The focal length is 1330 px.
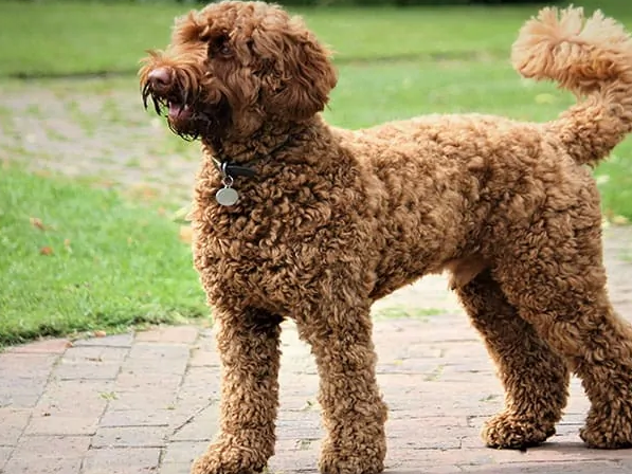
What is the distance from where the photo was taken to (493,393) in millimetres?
5829

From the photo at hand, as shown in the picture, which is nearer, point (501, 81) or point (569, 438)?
point (569, 438)

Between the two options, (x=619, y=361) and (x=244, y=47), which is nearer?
(x=244, y=47)

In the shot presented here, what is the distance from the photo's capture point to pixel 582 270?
491 cm

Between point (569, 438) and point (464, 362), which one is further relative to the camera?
point (464, 362)

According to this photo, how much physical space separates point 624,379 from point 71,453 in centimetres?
210

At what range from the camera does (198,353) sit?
639cm

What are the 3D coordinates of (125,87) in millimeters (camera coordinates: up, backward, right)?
(1743, -15592, -2215)

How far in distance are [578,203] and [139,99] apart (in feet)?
34.1

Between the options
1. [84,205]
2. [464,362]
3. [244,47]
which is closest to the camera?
[244,47]

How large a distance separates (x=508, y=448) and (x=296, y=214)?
1396 millimetres

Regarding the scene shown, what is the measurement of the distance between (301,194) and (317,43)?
19.7 inches

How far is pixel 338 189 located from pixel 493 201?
0.69 metres

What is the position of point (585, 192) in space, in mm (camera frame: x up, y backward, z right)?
(168, -4936, 1007)

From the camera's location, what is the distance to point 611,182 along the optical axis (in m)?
10.4

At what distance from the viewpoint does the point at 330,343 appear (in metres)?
4.49

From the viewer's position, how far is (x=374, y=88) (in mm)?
15023

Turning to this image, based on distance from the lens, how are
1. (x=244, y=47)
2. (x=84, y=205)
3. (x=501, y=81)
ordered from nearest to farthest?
(x=244, y=47) → (x=84, y=205) → (x=501, y=81)

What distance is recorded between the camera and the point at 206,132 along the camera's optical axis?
4.26 meters

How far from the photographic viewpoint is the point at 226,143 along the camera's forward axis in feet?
14.4

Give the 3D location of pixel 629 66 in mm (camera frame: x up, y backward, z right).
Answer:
(661, -5100, 1210)

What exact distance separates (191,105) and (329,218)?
634mm

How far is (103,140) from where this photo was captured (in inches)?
490
